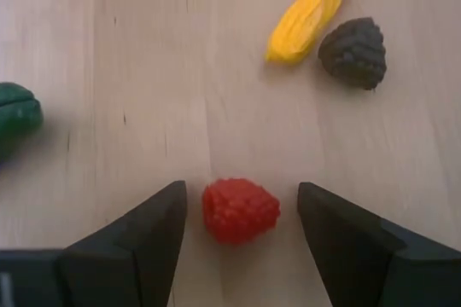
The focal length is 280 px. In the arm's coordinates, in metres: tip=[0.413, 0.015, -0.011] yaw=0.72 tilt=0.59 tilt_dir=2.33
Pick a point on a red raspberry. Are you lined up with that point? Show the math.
Red raspberry: at (241, 208)
Spot straight below the gripper: (245, 199)
Error right in the picture ≈ -0.003 m
Error up in the picture ≈ -0.004 m
Picture right, in the arm's axes = (cos(yaw), sin(yaw)) = (cos(0.72), sin(0.72)) = (0.752, 0.659)
Picture up, in the arm's axes = (-sin(yaw), cos(yaw)) = (-0.659, 0.752)
Move = error right · picture right + error up · picture up = -0.003 · (0.752, 0.659) + (-0.004) · (-0.659, 0.752) = (0.000, -0.005) m
New position = tip + move = (0.413, 0.015) + (0.000, -0.005) = (0.413, 0.010) m
Length of the move = √(0.000² + (-0.005)²) = 0.005 m
Lined up (within 0.02 m)? 0.005 < 0.02, so yes
